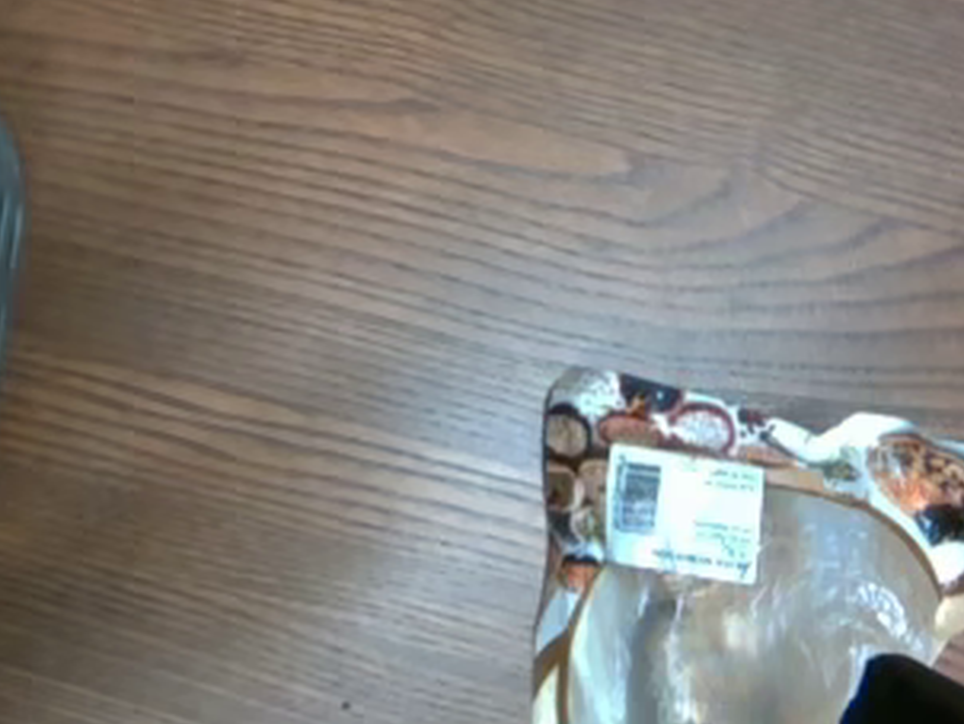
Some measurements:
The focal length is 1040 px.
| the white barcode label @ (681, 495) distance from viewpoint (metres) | 0.340 |
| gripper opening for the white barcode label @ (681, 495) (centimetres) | 4.8 |
